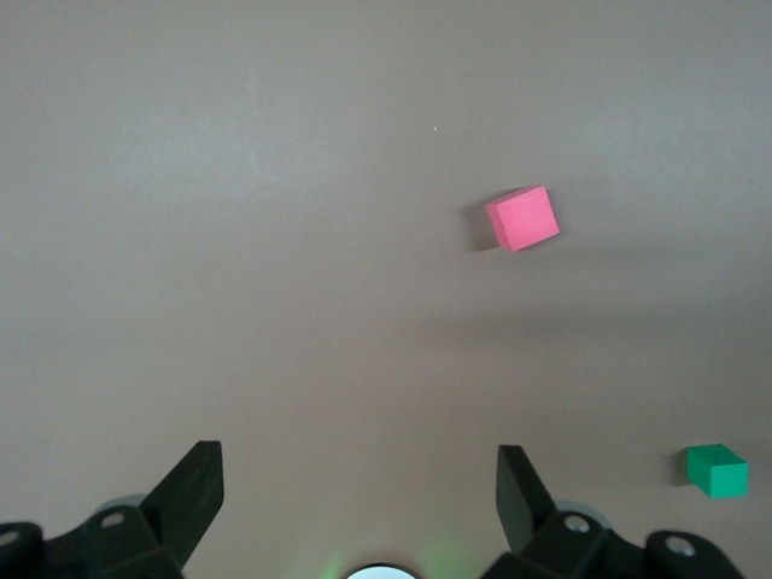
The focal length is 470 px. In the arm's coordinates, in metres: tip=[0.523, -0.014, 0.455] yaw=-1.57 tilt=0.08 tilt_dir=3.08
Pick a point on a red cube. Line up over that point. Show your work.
Red cube: pixel (522, 220)
Going straight down, the gripper lands at: (383, 284)
Offset right in the picture ~ 0.164 m
Offset up in the picture ~ 0.082 m
Picture right, in the arm's axes = (cos(yaw), sin(yaw)) = (cos(-1.57), sin(-1.57)) = (0.001, -1.000)
Picture up, in the arm's axes = (-sin(yaw), cos(yaw)) = (1.000, 0.001)
Move = offset right * picture right + offset up * picture up = 0.164 * (0.001, -1.000) + 0.082 * (1.000, 0.001) = (0.082, -0.164) m
Target = tip + move = (0.523, -0.014) + (0.082, -0.164) = (0.605, -0.178) m
Distance to move = sqrt(0.082**2 + (-0.164)**2) = 0.183 m
Lined up to begin with (within 0.02 m)? 0.183 >= 0.02, so no
